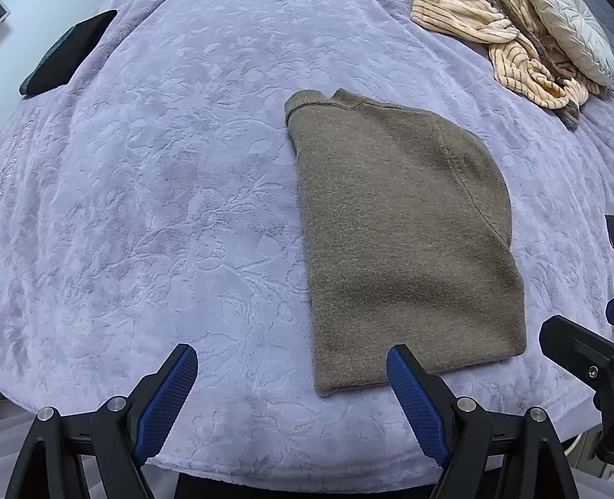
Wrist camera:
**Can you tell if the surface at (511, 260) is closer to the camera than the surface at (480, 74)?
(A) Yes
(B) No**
A

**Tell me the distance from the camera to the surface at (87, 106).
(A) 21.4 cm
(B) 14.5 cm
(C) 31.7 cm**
C

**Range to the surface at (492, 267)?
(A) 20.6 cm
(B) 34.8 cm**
A

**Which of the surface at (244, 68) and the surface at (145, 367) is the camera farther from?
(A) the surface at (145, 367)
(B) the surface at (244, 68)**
B

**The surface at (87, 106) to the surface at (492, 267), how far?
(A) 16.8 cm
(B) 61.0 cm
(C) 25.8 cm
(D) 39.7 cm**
B

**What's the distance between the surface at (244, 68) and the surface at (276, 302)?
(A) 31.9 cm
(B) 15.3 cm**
A

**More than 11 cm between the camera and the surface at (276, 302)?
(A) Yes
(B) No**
A

